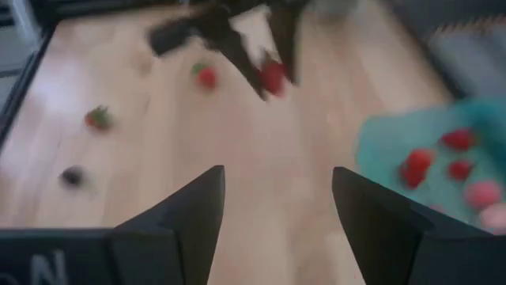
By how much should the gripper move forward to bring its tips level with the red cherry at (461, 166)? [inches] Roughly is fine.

8 in in the pointing direction.

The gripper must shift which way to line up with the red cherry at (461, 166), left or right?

The answer is right.

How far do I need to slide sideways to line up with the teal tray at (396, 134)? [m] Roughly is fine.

Should be 0.18 m right.

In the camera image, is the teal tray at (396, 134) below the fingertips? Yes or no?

No.

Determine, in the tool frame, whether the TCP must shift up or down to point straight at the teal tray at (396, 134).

Shift down.

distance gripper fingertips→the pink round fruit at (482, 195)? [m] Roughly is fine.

The gap is 0.32 m.

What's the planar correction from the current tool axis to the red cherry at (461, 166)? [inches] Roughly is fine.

It's 10 in right and 3 in down.

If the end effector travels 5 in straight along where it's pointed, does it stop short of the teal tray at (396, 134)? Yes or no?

Yes

